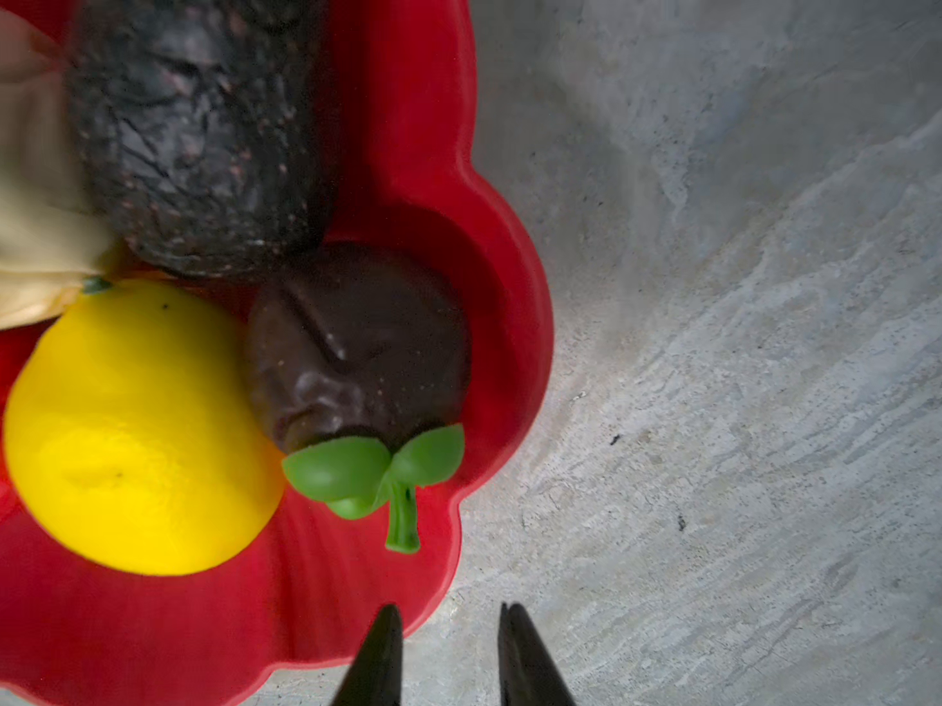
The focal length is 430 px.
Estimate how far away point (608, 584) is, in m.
0.221
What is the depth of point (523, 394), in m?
0.122
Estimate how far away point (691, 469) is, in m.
0.200
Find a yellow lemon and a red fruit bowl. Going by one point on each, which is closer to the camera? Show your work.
Yellow lemon: pixel (142, 459), depth ≈ 10.7 cm
Red fruit bowl: pixel (125, 650), depth ≈ 15.8 cm
Comparison: 10.7 < 15.8
Closer: yellow lemon
